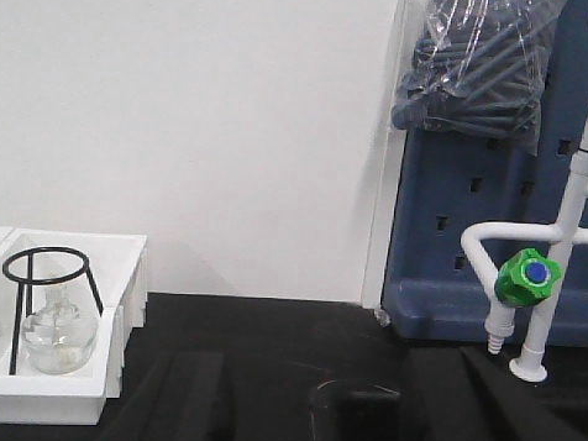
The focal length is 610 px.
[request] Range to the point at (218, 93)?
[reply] around 757 mm
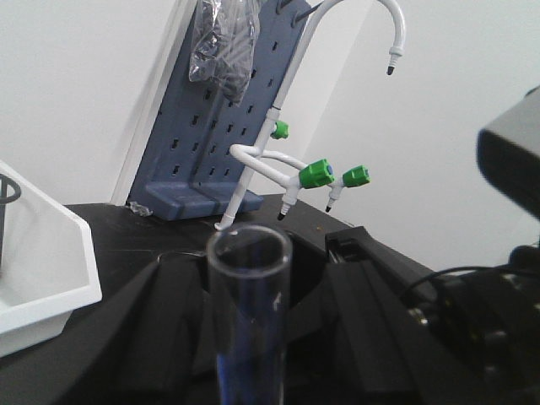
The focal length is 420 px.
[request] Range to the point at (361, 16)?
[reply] around 1397 mm
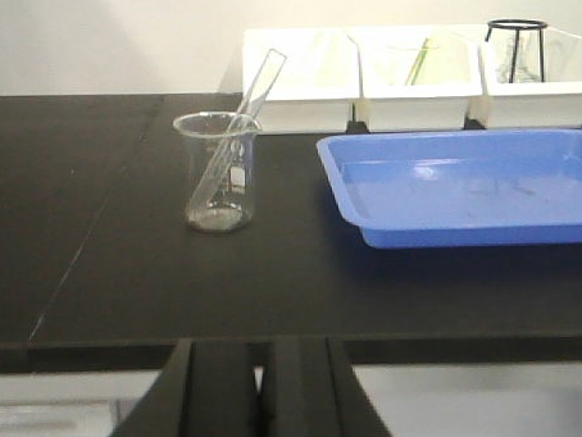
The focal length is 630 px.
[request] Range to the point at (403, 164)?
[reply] around 736 mm
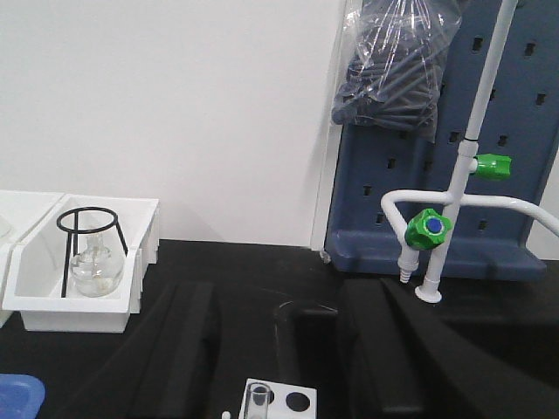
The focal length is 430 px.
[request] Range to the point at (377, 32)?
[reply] around 670 mm
